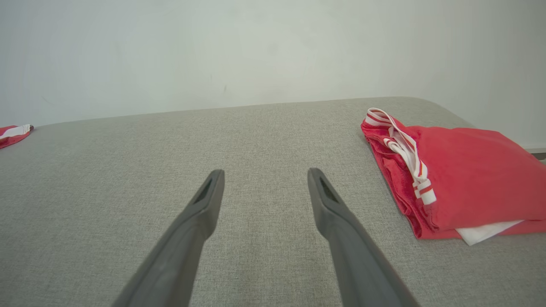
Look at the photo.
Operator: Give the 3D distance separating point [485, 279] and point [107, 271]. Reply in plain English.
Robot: The Euclidean distance from point [485, 279] to point [107, 271] measures 31.5 centimetres.
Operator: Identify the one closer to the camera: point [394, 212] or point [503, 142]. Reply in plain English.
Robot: For point [394, 212] versus point [503, 142], closer to the camera is point [394, 212].
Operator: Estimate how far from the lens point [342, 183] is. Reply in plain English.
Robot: Point [342, 183] appears at a camera distance of 23.2 centimetres.
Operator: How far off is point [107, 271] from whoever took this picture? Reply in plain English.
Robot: Point [107, 271] has a depth from the camera of 18.0 centimetres.
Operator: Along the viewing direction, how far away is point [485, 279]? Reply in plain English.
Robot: From the viewpoint of this photo, point [485, 279] is 15.4 centimetres away.
